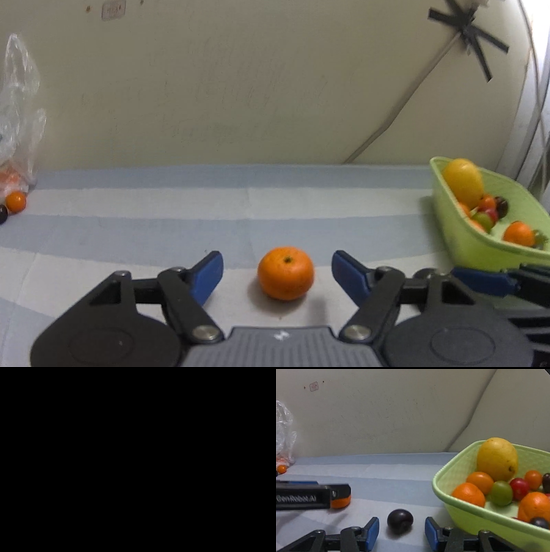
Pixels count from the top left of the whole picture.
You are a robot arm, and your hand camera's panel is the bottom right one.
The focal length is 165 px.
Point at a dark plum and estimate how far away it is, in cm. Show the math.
Pixel: (400, 520)
Opposite edges: (389, 527), (411, 514)
Size in pixels = √((411 − 389)² + (527 − 514)²) = 26 px
Real size ≈ 2.7 cm
Distance from the camera = focal length × real size ÷ size in pixels = 165 × 2.7 ÷ 26 = 17.1 cm
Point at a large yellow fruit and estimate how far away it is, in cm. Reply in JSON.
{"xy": [496, 458], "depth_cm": 17.9}
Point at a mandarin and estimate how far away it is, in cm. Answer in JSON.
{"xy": [340, 503], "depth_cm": 22.0}
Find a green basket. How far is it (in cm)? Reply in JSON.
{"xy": [483, 523], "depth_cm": 11.9}
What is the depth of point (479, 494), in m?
0.15
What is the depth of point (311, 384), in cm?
34.5
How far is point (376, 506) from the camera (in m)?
0.22
